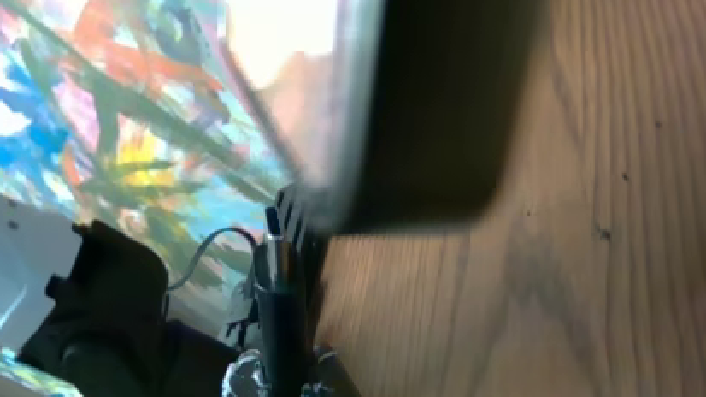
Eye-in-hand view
Q1. what is the distance from camera to point (62, 166) minus the distance to point (288, 300)
Use m. Roughly is fine.
A1. 1.11 m

Q2. Please identify which of point (576, 81) and point (553, 317) is nearest the camera.
A2. point (553, 317)

Q3. What is the depth value of point (74, 308) (m)? Roughly is fine.
A3. 0.28 m

Q4. How far back from the lens is point (633, 262) (m)? Roughly is fine.
A4. 0.26 m

Q5. Tell me how far into the scene point (583, 53) sits, measured from the camera. Use m. Roughly is fine.
A5. 0.36 m

Q6. Can you estimate how far point (583, 53) is from point (74, 308) (m)? Roughly is fine.
A6. 0.33 m

